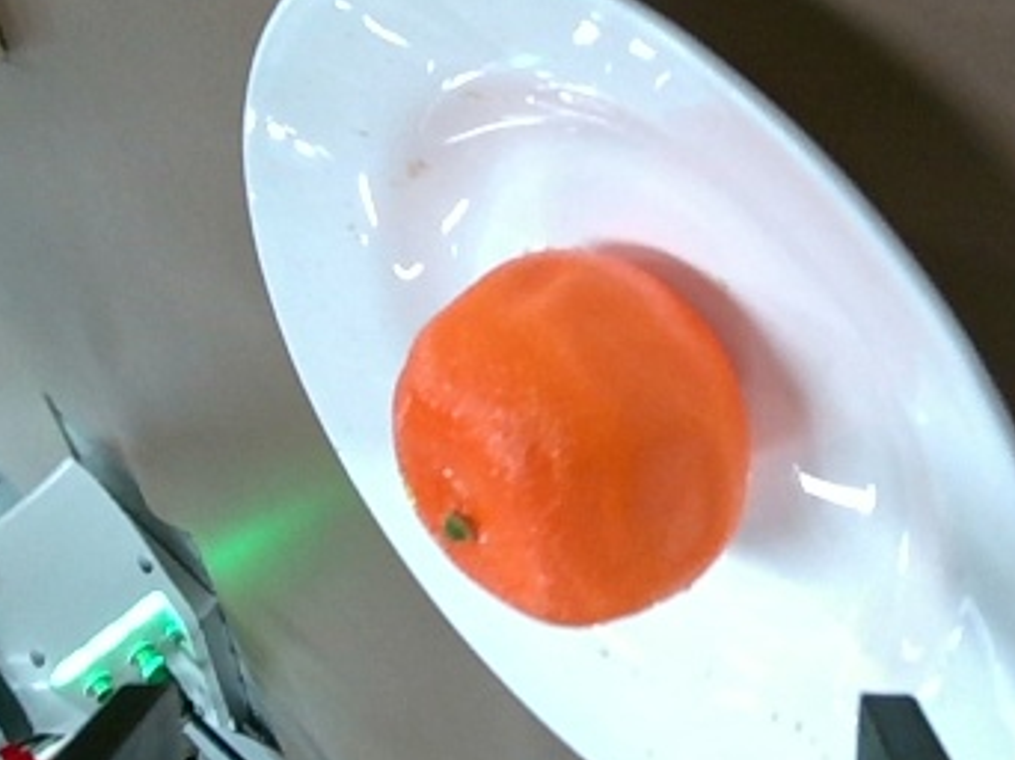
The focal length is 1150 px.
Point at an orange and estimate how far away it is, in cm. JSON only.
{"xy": [568, 399], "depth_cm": 20.1}
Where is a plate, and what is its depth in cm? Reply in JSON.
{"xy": [461, 108], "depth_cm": 23.1}
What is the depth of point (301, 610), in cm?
55.9
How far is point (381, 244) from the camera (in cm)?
27.5
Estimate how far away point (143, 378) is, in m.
0.56
